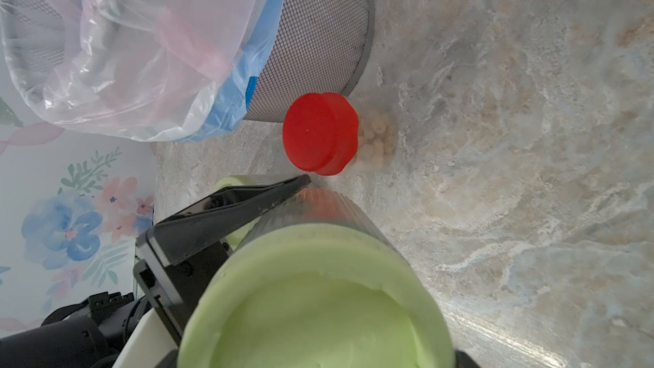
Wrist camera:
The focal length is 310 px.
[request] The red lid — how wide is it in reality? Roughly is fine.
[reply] 71 mm.
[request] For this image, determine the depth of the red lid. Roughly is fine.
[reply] 274 mm.
